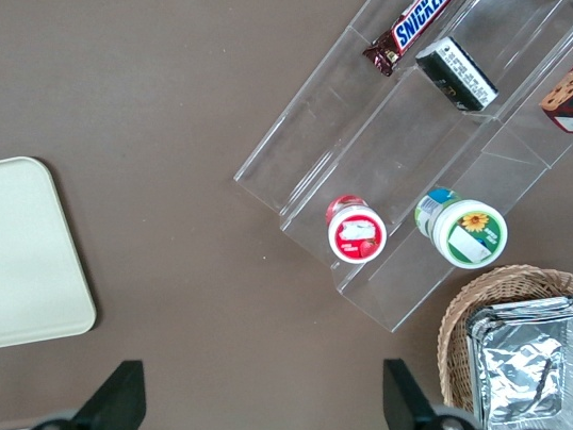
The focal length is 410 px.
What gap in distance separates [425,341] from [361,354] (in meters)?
0.10

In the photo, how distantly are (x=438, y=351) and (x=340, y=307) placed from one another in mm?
151

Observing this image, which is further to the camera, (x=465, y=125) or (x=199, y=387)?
(x=199, y=387)

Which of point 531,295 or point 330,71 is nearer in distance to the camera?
point 330,71

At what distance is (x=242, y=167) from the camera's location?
550mm

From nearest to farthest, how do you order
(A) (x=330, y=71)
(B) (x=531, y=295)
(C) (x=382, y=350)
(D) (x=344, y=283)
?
(D) (x=344, y=283), (A) (x=330, y=71), (B) (x=531, y=295), (C) (x=382, y=350)

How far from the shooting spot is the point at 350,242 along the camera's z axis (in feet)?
1.29

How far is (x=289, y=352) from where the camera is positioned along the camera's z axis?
24.21 inches

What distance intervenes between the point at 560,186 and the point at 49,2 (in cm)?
70.0

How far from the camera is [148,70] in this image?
52.6 cm

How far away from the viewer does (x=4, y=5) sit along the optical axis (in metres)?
0.51

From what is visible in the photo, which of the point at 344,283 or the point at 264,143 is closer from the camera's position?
the point at 344,283

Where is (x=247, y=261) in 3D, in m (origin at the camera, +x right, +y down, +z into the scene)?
(-0.055, 0.066, 0.583)

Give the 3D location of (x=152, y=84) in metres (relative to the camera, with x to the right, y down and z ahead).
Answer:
(-0.171, -0.167, 0.529)

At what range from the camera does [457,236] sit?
0.33 m

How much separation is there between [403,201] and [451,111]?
11.3cm

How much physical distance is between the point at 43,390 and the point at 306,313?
1.433ft

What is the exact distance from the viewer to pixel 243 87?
0.53 m

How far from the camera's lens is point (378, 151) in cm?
45.7

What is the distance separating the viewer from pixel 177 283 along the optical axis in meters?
0.59

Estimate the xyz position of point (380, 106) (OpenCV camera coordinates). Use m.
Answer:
(0.103, -0.117, 0.446)

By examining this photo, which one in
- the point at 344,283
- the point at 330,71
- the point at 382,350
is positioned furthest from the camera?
the point at 382,350

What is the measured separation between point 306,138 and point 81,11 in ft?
1.05
